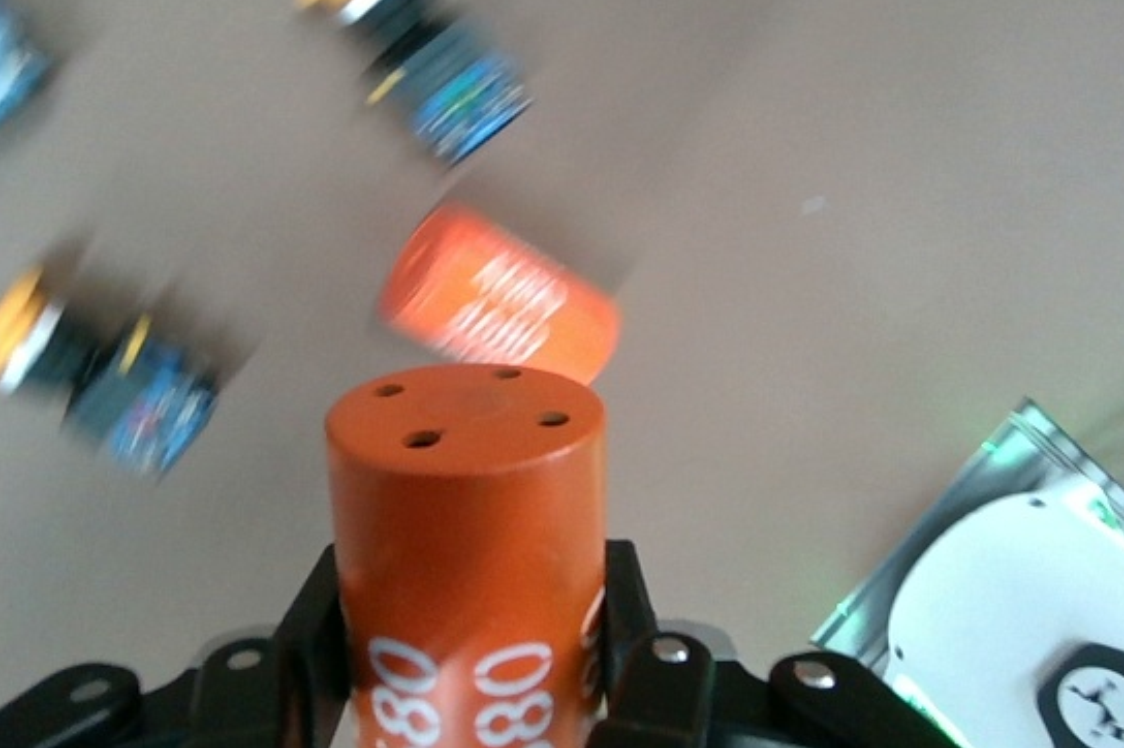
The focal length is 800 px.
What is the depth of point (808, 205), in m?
0.364
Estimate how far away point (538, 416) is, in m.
0.124
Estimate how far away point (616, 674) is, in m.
0.121
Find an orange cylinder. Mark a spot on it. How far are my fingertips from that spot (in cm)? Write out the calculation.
Where the fingertips would meet: at (481, 584), depth: about 16.4 cm
Orange cylinder: at (463, 521), depth: about 10.8 cm
Forward = object depth - fingertip depth = 10.8 - 16.4 = -5.6 cm
Right of the fingertips: about 0.1 cm
Down from the fingertips: about -3.0 cm
Total distance = sqrt(forward^2 + right^2 + down^2) = sqrt((-5.6)^2 + 0.1^2 + (-3.0)^2) = 6.4 cm
